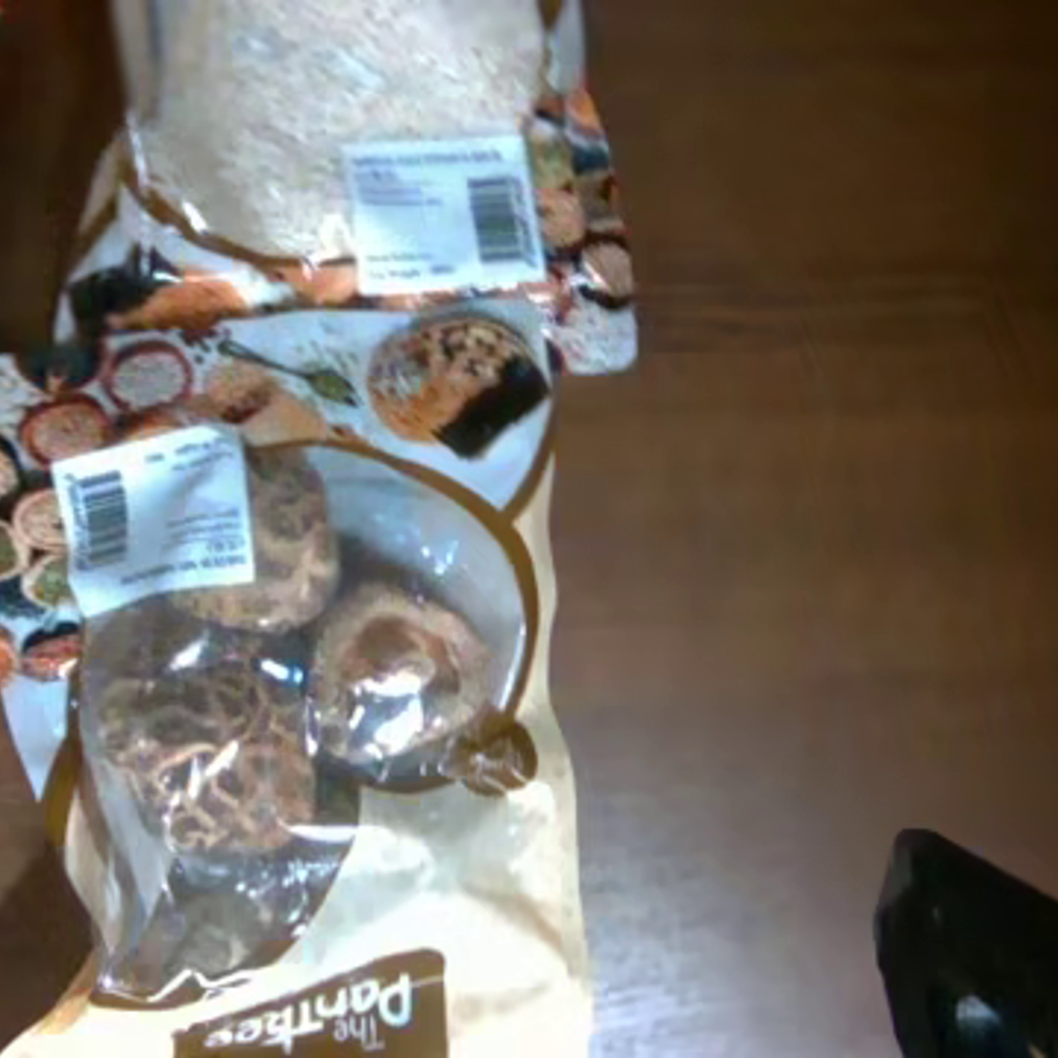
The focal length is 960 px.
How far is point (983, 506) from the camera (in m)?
0.296
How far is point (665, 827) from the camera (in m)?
0.276
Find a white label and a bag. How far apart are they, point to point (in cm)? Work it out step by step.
White label: at (442, 195), depth ≈ 24.8 cm
Bag: at (239, 471), depth ≈ 23.0 cm
Gap in the image plane ≈ 8.8 cm
Depth gap = 24.8 − 23.0 = 1.8 cm
Distance = √(gap in the image plane² + depth gap²) = √(8.8² + 1.8²) = 9.0 cm
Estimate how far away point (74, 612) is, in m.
0.233
